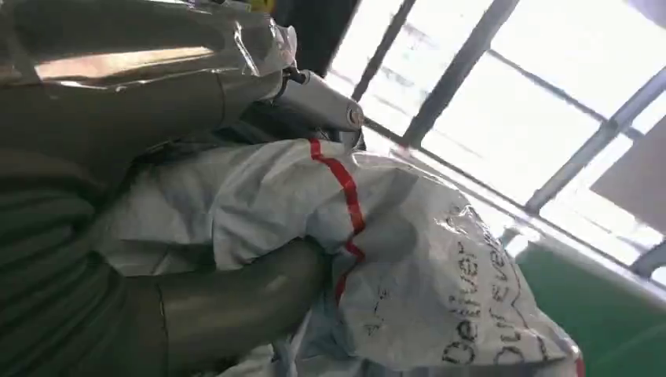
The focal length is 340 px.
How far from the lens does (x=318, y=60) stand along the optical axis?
29.9cm

